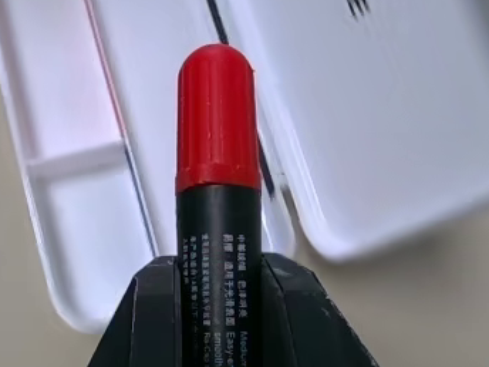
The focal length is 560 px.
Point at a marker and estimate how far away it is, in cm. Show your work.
Pixel: (219, 178)
Edges: (181, 274), (259, 273)
Size in pixels = √((259 - 181)² + (274 - 273)²) = 78 px
True size ≈ 1.6 cm
Distance from the camera = focal length × true size / size in pixels = 560 × 1.6 / 78 = 11.5 cm
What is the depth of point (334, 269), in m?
0.207
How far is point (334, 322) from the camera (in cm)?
10.0
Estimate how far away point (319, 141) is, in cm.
19.0
